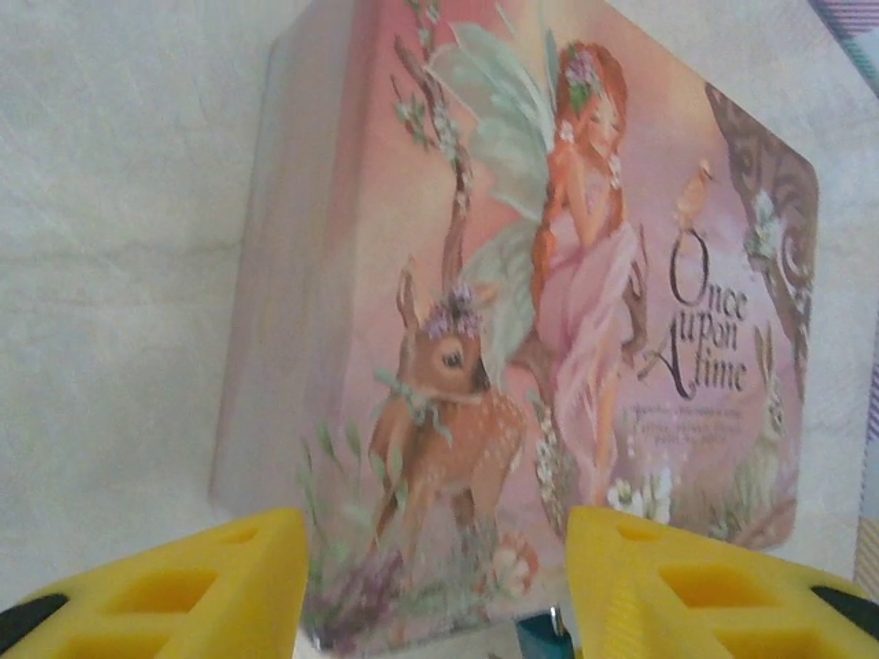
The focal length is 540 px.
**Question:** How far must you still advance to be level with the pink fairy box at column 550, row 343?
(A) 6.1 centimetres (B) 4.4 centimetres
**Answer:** A

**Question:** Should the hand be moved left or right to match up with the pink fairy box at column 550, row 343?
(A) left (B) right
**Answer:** B

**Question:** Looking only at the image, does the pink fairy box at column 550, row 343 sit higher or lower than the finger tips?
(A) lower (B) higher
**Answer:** B

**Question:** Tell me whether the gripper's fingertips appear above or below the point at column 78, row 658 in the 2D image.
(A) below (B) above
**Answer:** B

